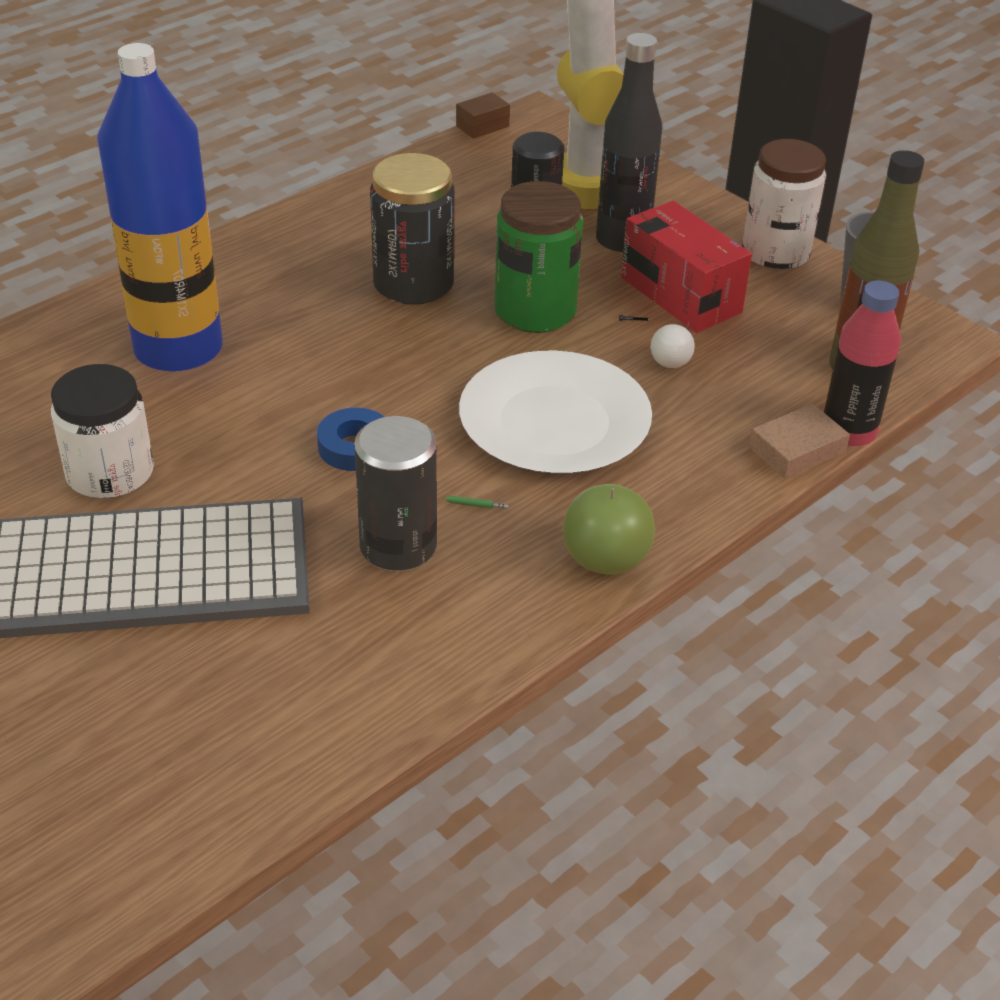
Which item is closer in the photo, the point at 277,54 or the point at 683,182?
the point at 683,182

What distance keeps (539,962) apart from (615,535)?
87.5 centimetres

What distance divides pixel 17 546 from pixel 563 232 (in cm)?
58.5

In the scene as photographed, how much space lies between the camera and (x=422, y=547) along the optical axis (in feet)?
4.18

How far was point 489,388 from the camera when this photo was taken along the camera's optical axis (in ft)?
4.77

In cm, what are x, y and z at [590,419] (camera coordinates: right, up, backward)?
(8.5, 7.6, -143.7)

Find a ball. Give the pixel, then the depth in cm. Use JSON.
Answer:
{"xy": [672, 346], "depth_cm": 147.5}

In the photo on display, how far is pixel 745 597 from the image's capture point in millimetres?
2400

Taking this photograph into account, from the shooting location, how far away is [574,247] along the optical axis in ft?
4.88

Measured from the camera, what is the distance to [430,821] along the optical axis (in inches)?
81.56

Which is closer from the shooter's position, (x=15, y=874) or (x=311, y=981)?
(x=15, y=874)

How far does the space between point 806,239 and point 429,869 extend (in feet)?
3.15

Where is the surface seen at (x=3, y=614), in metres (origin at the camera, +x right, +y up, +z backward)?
(-0.396, -0.091, -1.216)

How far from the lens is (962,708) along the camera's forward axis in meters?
2.24

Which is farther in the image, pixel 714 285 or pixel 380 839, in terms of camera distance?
pixel 380 839

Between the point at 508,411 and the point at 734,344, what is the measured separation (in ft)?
0.85

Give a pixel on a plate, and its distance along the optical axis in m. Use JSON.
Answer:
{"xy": [555, 411], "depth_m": 1.444}

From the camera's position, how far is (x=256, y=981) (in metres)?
1.89

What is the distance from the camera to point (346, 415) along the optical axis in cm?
140.8
